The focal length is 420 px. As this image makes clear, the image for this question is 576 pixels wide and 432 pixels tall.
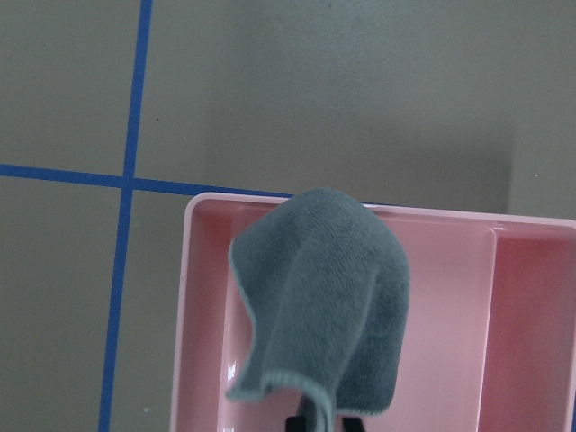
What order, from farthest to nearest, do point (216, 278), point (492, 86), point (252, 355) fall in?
point (492, 86)
point (216, 278)
point (252, 355)

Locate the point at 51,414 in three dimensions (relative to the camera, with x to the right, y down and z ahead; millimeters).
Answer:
(-216, 182, 377)

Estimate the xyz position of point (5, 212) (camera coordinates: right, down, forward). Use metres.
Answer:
(-0.254, -0.002, 0.373)

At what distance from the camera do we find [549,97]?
34.6 cm

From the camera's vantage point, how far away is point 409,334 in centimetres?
35.4

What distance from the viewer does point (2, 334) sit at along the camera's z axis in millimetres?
377

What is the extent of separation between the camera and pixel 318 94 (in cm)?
35.5

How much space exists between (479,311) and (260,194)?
21.0cm

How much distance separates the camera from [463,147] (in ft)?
1.15

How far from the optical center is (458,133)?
35.0 cm

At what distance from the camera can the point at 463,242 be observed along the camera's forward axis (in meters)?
0.35

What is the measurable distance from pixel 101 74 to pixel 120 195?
10.7 cm

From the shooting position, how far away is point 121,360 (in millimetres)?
371

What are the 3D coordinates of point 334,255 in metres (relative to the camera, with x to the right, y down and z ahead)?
(0.020, 0.018, 0.184)

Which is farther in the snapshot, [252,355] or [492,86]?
[492,86]

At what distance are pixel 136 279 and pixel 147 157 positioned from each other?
0.353 ft

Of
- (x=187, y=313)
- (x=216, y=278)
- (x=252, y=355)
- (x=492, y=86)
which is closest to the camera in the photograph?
(x=252, y=355)

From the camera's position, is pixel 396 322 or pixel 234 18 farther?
pixel 234 18

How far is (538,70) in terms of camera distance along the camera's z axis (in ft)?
1.13

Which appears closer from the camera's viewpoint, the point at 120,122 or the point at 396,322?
the point at 396,322

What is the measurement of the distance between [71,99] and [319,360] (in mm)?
328

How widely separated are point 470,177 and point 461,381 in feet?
0.57

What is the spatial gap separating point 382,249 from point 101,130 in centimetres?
28.7
